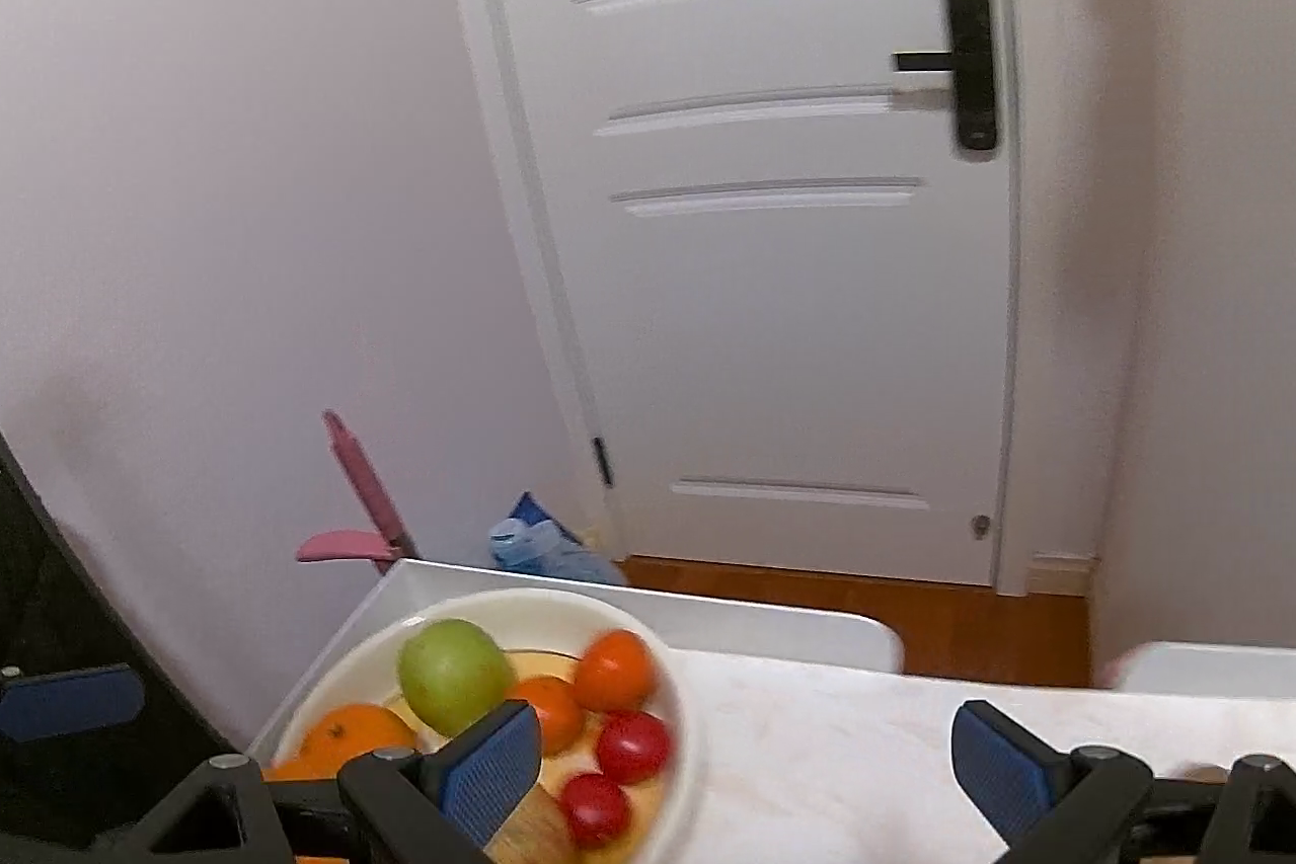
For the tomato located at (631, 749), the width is 3 cm.
